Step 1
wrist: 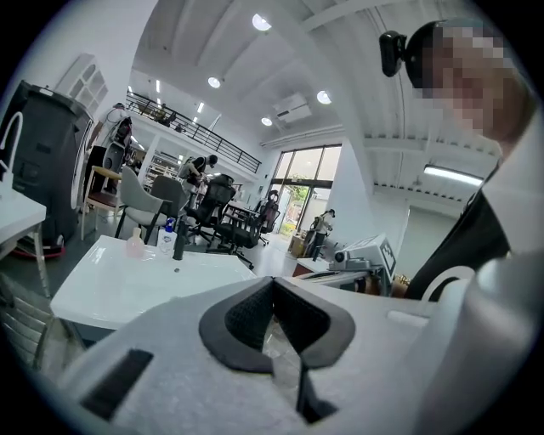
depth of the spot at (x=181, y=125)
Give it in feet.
13.7
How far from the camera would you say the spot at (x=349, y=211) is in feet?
11.7
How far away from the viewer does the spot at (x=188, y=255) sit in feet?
1.8
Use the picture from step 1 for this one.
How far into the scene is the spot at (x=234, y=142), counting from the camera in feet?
19.7
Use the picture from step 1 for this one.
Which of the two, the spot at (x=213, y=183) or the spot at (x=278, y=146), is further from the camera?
spot at (x=278, y=146)
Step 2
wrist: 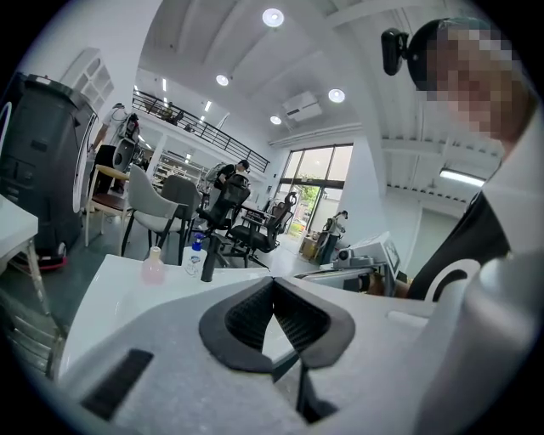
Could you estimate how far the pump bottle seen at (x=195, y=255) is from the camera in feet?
1.2
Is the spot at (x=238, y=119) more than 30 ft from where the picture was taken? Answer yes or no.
no
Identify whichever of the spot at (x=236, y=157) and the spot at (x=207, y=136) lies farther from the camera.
spot at (x=236, y=157)
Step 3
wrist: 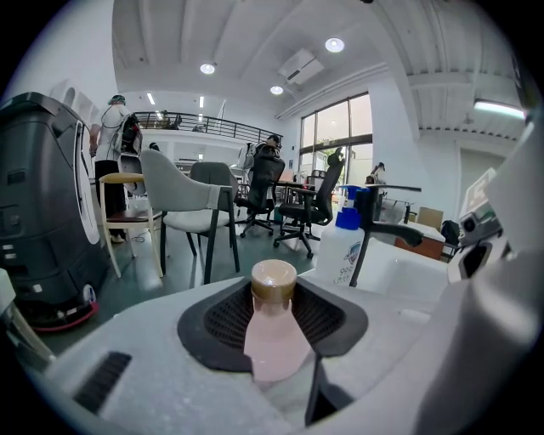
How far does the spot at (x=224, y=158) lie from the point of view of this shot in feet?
17.4
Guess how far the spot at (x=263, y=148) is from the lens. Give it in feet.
4.8
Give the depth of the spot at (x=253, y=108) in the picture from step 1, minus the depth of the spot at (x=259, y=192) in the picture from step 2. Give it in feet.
-7.9
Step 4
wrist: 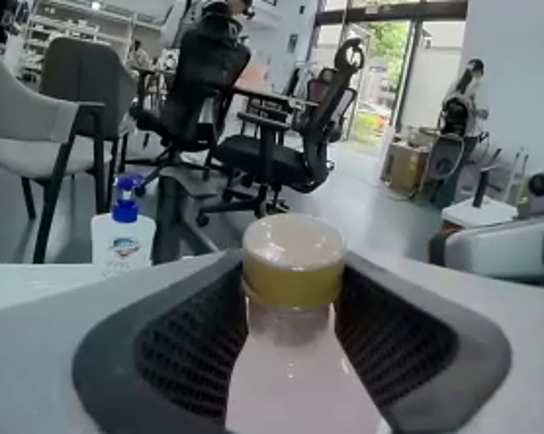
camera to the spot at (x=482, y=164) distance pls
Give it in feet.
9.8
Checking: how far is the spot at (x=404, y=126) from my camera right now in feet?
14.2
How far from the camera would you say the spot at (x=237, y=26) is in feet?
4.9
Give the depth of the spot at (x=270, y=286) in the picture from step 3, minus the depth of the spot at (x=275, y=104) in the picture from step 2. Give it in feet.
-14.5
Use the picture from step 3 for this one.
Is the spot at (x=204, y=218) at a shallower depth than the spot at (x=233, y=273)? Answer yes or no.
yes
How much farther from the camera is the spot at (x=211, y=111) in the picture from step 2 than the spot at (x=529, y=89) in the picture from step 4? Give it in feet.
6.5
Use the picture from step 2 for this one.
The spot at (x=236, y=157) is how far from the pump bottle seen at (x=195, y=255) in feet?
21.7
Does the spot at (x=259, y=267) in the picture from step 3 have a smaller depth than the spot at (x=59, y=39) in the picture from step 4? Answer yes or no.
yes
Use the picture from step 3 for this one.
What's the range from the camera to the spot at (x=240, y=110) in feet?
15.9
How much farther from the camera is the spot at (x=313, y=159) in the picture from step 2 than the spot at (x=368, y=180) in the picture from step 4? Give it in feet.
6.0
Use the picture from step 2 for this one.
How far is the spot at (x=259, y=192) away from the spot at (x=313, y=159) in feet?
11.5
